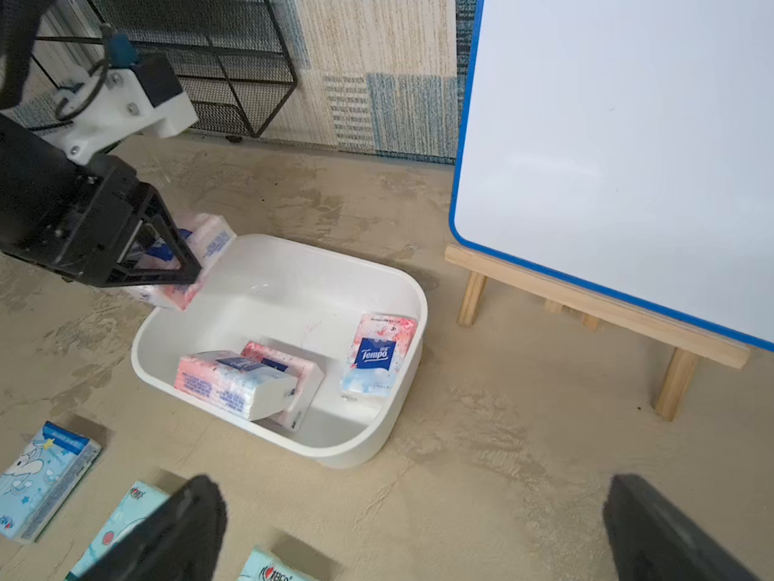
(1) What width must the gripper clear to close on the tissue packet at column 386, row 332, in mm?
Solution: 50 mm.
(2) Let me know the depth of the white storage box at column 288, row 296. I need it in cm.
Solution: 45.8 cm.
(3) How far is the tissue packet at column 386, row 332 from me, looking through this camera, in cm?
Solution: 38.0 cm.
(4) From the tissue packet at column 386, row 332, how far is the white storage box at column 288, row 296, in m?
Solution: 0.141 m.
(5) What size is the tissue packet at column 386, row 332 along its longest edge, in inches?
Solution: 3.1 in.
